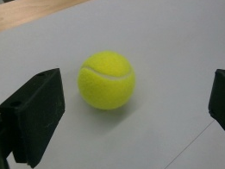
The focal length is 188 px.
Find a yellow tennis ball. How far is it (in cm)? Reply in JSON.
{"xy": [107, 79], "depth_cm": 18.8}
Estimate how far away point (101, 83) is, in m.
0.19
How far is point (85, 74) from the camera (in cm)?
19.4
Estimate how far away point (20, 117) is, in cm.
6.7
